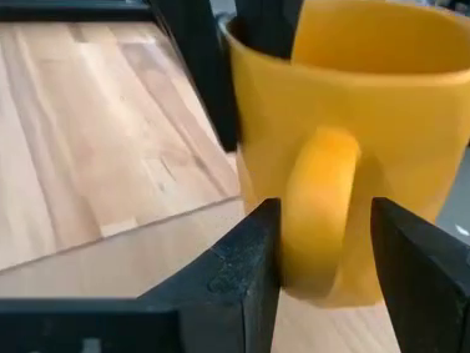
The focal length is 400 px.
Of the two sideways gaps around the handle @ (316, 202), is the gap to the left border the smaller one?

No.

If pixel rows were numbered from the bottom of the photo upward, which of the glossy yellow-orange mug or the handle would sit on a lower-numbered row?

The handle.

